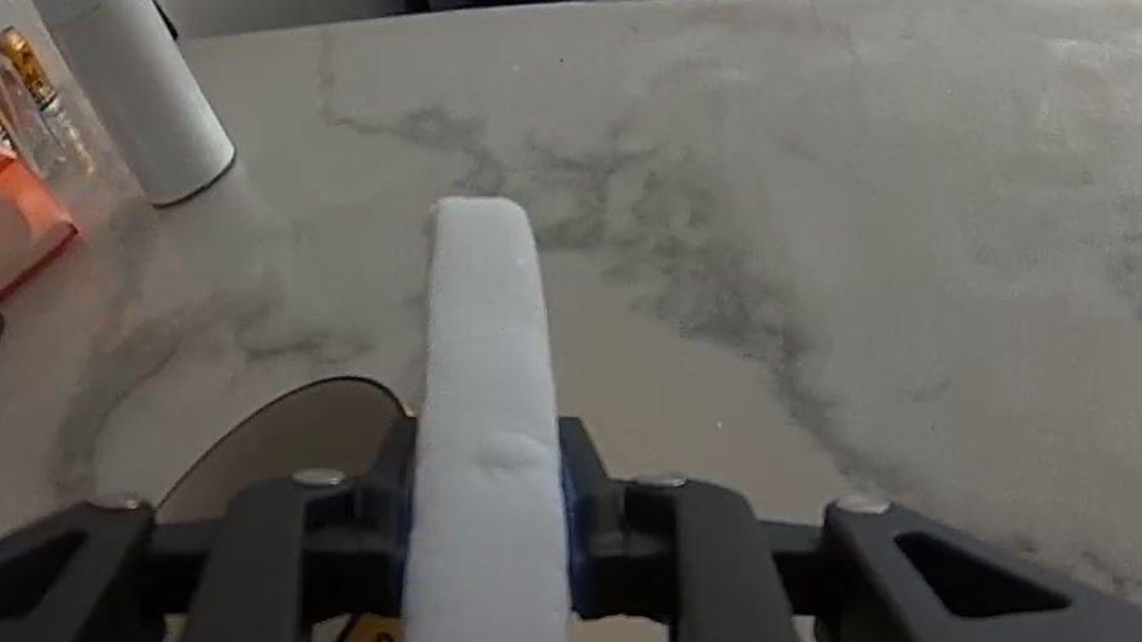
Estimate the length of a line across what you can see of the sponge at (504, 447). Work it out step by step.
Physical size ≈ 1.7 cm
Edge pixels: (417, 442), (561, 451)
Size in the image = √((561 - 417)² + (451 - 442)²) = 144 px
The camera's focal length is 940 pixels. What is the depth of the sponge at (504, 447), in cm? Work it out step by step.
Depth = focal length × physical size / size in the image = 940 × 1.7 / 144 = 11.1 cm
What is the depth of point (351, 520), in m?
0.10
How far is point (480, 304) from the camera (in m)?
0.13
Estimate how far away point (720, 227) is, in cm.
35.1
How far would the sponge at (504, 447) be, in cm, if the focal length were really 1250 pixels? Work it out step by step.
Depth = focal length × physical size / size in the image = 1250 × 1.7 / 144 = 14.8 cm
